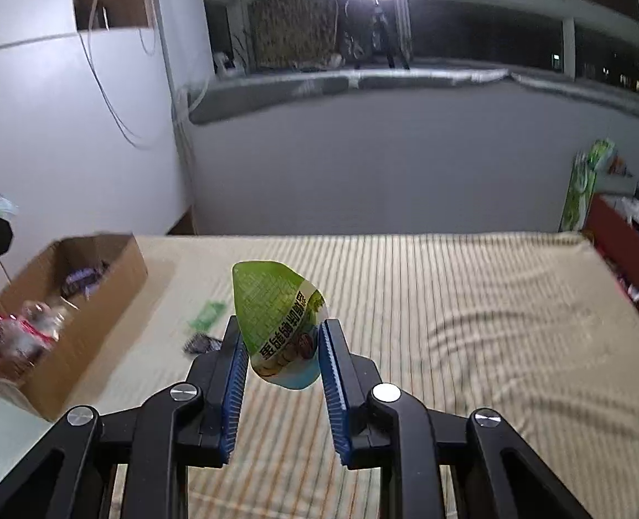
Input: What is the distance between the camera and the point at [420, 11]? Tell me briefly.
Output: Roughly 44.2 in from the viewpoint.
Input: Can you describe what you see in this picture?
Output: My two-fingered gripper is holding a mostly green printed package above a striped cloth, with a cardboard box of packaged items on the left, a red box at the right edge, and a pale wall with windows behind.
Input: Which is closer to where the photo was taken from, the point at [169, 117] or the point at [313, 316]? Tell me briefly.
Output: Looks like the point at [313, 316].
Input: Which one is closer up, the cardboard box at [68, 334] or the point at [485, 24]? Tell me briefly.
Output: It's the cardboard box at [68, 334].
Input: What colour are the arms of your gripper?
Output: The arms of my gripper are black.
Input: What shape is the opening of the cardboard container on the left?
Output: Its opening is roughly rectangular.
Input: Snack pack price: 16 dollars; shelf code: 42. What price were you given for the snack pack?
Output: The snack pack price is 16 dollars.
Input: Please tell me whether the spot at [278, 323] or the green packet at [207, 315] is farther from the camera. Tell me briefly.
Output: It's the green packet.
